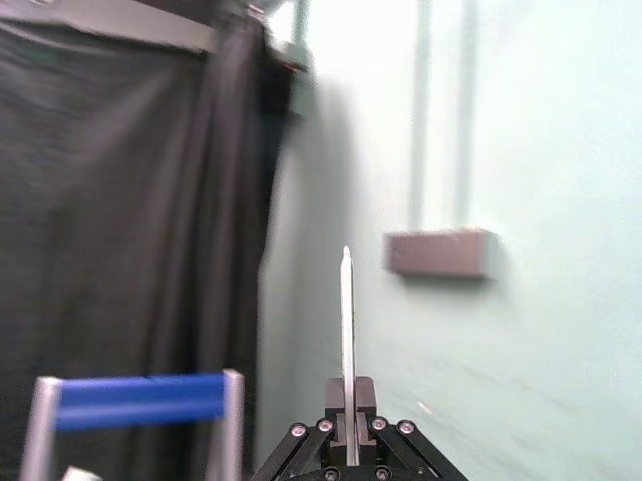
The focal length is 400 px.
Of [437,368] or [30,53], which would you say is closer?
[437,368]

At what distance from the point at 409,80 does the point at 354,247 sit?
1.493 ft

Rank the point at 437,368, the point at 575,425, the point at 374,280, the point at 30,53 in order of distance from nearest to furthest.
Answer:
the point at 575,425 < the point at 437,368 < the point at 374,280 < the point at 30,53

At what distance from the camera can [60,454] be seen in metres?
1.111

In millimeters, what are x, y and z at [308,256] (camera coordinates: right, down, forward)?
(-55, 31, 1335)

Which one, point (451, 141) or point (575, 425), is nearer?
point (575, 425)

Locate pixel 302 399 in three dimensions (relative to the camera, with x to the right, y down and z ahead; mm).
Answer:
(-73, 499, 1288)

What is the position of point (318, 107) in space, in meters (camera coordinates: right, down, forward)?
(-0.022, -0.481, 1.362)

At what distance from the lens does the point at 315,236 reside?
1306mm

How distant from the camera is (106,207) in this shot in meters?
1.223

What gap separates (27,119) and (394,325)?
124.4 centimetres

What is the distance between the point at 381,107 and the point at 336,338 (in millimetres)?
661

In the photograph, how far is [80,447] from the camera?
3.662 ft

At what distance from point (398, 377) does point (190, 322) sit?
0.627 m

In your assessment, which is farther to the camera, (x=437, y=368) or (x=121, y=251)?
(x=121, y=251)

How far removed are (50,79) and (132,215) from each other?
48.9cm

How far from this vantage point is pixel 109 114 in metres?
1.243

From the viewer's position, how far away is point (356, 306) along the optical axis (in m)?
1.084

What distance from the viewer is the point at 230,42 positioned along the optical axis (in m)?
1.245

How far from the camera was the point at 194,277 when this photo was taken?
117.1cm

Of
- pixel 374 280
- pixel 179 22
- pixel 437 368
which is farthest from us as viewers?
pixel 179 22

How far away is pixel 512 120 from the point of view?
2.398 ft

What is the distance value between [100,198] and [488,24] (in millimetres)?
1154
